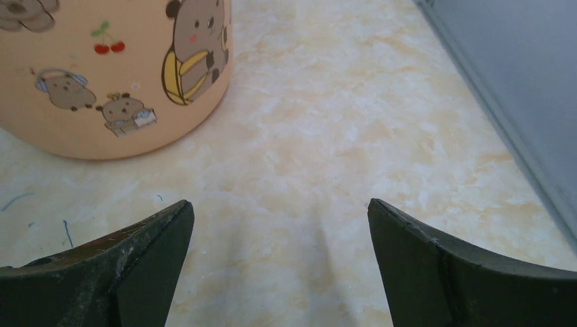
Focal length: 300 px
Query: what depth is the spot at <382, 125> at
Roughly is fine.
Result: 28 cm
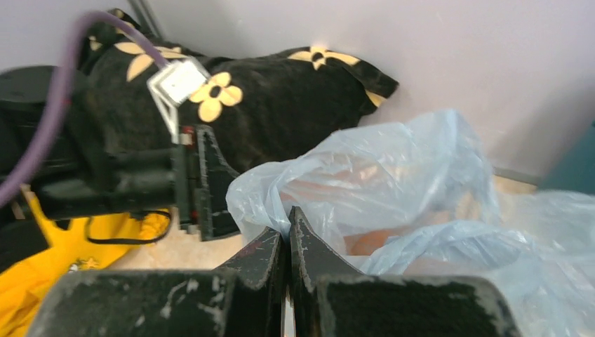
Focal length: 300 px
Query: what depth is the spot at <88, 142> at
Roughly is fine.
Result: 22 cm
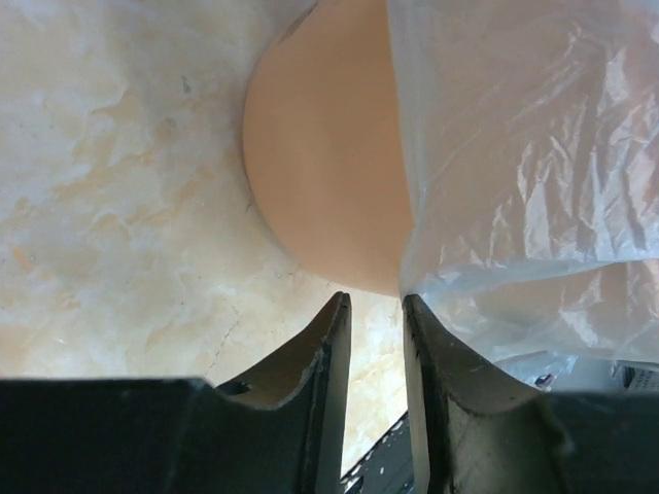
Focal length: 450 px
Query: what depth is the spot at <380, 447> at
Roughly is fine.
Result: 39 cm
